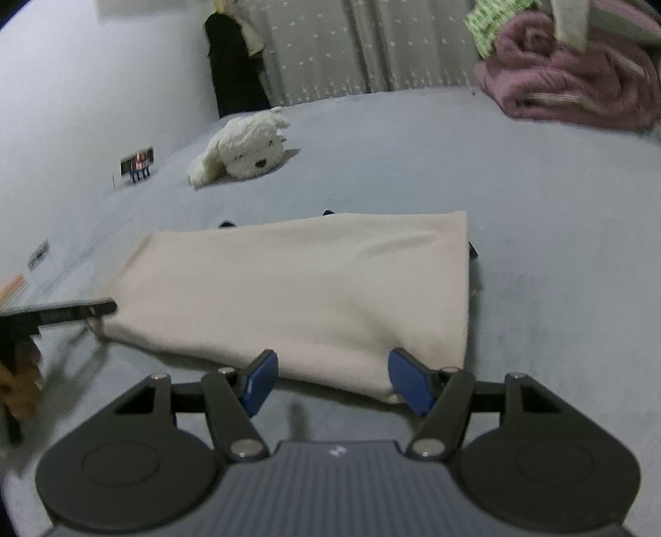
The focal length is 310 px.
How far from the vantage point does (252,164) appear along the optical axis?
525 millimetres

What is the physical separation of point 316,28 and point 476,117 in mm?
1907

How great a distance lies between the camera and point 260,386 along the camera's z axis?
0.347ft

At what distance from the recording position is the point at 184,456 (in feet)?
0.161

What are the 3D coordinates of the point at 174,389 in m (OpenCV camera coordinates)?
(-0.050, 0.032, 0.082)

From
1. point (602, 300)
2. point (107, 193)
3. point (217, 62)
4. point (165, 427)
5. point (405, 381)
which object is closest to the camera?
point (165, 427)

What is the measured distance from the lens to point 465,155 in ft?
1.356

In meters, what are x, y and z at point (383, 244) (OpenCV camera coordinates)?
(0.034, -0.030, 0.225)

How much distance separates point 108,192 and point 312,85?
5.640ft

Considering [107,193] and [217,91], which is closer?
[107,193]

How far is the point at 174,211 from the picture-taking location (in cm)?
50.8

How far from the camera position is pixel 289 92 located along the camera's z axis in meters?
2.116

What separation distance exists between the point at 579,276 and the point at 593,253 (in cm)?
4.2

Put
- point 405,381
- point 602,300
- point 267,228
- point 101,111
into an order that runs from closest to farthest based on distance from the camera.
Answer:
point 405,381 < point 602,300 < point 267,228 < point 101,111

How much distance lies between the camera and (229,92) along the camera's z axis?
6.616 ft

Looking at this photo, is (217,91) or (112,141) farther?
(217,91)

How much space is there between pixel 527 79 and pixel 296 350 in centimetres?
76.8

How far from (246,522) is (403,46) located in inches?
93.40

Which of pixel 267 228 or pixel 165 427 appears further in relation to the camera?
pixel 267 228

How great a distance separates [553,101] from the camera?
48.8 cm

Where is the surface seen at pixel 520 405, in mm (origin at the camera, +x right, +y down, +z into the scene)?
(48, 32, 66)

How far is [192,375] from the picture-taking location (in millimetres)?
203

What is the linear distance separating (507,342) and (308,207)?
285mm
